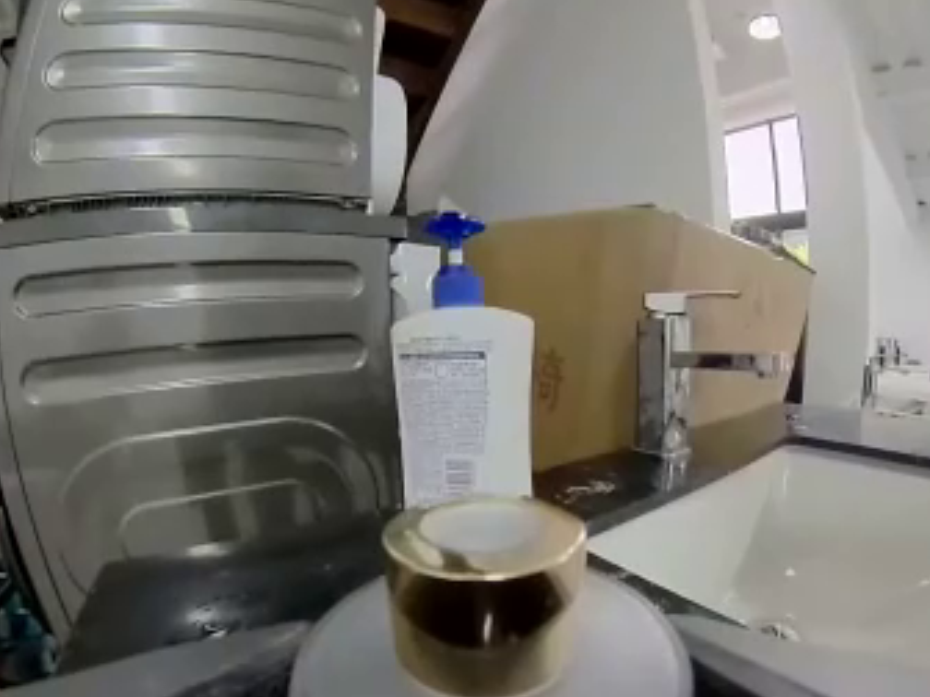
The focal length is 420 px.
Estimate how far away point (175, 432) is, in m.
0.42
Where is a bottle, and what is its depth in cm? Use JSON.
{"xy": [463, 358], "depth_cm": 23.7}
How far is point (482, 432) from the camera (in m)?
0.24
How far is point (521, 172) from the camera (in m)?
1.43
